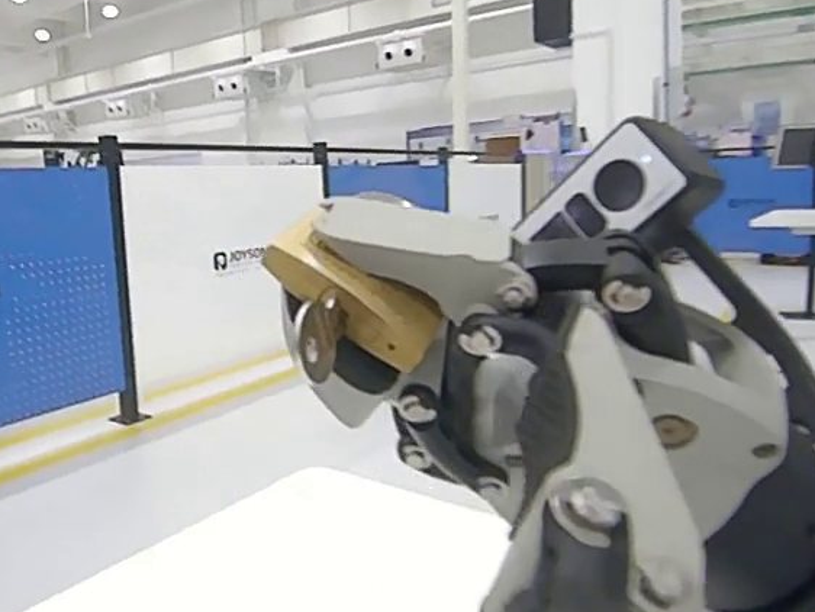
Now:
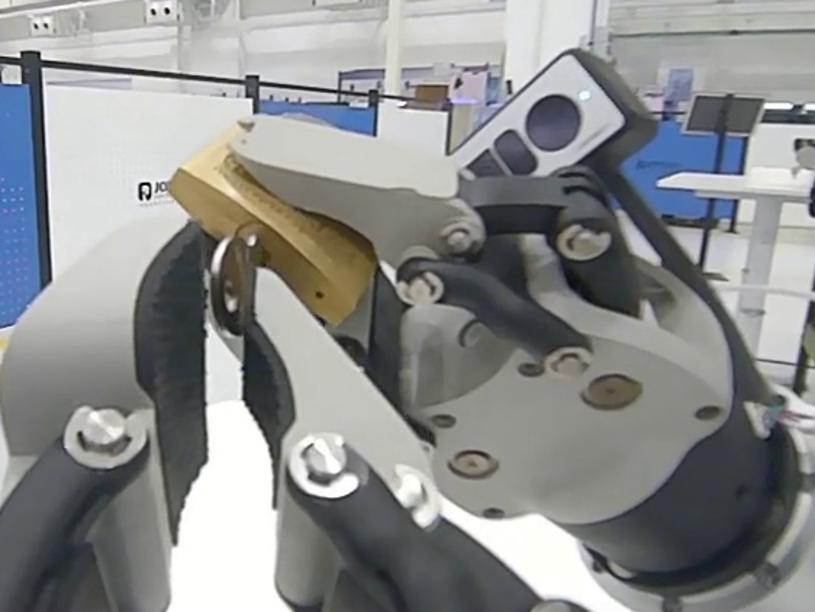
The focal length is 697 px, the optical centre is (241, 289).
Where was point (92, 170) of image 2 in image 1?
[168, 243]
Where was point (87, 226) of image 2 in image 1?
[165, 297]
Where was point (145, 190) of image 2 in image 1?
[221, 260]
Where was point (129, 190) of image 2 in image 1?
[205, 260]
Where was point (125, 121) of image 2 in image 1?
[198, 194]
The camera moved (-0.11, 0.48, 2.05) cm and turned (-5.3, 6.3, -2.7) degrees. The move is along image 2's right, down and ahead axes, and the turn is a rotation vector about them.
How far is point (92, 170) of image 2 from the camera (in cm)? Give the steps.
In image 1: (168, 243)
Lens distortion: small
Without the rotation = (168, 243) rotated by (5.3, -6.3, 2.7) degrees = (92, 171)
Parallax in y = 171 - 170 = 1 px, too small to triangulate
Depth ~ 292.3 cm
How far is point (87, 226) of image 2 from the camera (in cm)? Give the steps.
In image 1: (165, 297)
Lens distortion: small
Without the rotation = (165, 297) rotated by (5.3, -6.3, 2.7) degrees = (87, 226)
Parallax in x = 87 - 87 = 0 px, too small to triangulate
Depth ~ 295.6 cm
